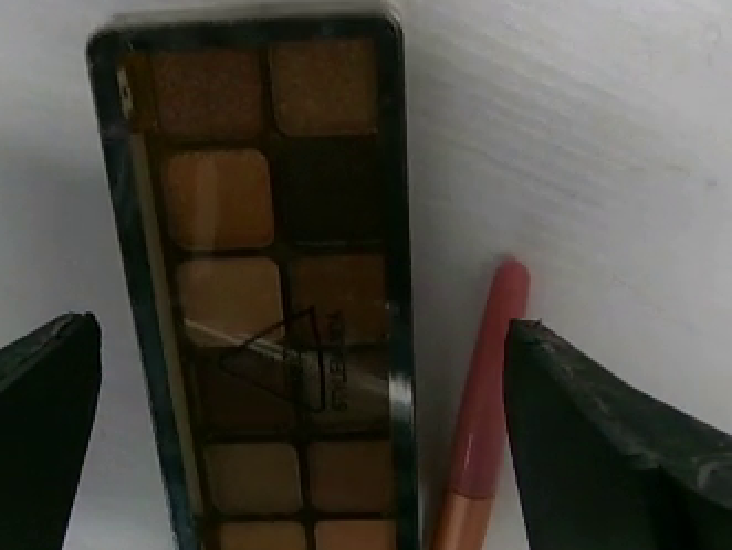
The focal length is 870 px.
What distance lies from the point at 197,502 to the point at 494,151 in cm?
9.7

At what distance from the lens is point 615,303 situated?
0.170 meters

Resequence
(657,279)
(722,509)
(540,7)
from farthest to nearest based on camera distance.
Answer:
(657,279), (540,7), (722,509)

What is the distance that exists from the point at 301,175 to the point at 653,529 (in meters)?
0.091

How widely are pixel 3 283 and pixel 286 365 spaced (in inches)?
2.30

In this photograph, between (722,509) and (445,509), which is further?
(445,509)

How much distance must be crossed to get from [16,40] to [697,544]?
0.132 metres

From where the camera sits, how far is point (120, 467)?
18.9 centimetres

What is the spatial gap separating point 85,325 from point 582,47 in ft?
0.315

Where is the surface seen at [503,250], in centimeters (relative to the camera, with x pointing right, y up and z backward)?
(2.6, 0.5, -16.4)

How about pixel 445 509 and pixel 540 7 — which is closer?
pixel 540 7

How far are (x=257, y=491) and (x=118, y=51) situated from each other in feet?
0.313

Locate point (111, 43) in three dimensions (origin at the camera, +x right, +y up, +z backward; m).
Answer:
(-0.042, 0.039, -0.141)

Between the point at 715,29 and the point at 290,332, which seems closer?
the point at 715,29

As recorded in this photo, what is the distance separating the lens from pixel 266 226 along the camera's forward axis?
15.8cm

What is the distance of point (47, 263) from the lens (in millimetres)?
167

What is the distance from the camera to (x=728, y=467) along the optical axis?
85mm

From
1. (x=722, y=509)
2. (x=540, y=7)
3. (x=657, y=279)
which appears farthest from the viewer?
(x=657, y=279)

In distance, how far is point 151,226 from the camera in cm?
15.8

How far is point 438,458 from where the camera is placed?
18.5cm

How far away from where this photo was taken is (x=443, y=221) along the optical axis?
162 millimetres

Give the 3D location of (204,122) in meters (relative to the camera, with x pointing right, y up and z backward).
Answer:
(-0.028, 0.026, -0.149)

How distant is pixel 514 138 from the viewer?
0.155 meters
